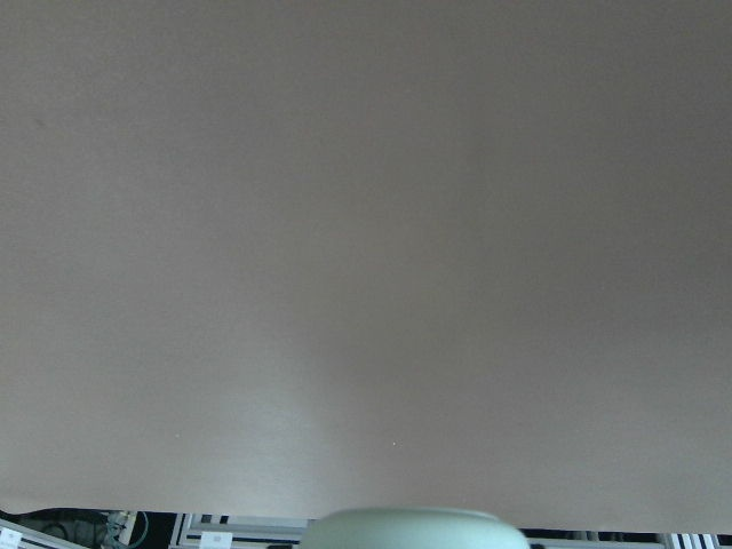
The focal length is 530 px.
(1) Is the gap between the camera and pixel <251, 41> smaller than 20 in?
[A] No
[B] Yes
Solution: [B]
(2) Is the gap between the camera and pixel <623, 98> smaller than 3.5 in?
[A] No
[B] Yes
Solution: [A]
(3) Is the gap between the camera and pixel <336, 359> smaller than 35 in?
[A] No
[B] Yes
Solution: [B]
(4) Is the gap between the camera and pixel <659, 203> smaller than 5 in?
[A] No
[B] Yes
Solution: [A]
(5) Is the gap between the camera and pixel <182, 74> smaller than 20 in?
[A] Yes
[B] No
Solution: [A]
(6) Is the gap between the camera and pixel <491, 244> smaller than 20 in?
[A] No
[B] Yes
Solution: [B]
